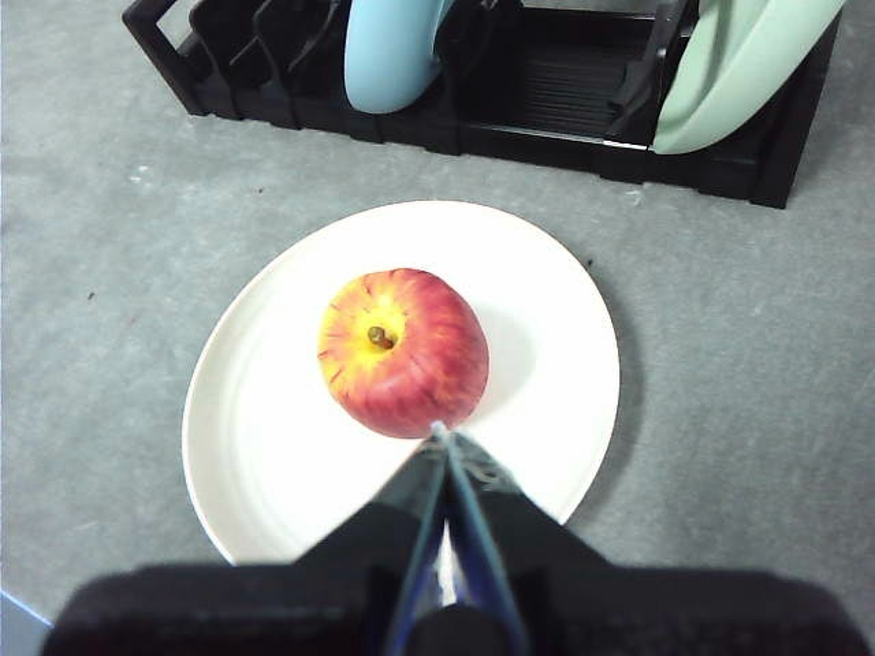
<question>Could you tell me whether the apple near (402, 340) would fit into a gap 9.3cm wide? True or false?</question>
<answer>true</answer>
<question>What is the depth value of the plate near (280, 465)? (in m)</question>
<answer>0.288m from the camera.</answer>
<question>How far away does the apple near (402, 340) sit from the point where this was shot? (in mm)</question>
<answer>It's about 236mm away.</answer>
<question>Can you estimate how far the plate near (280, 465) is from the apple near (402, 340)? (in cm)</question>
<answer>Around 10.0cm, point to point.</answer>
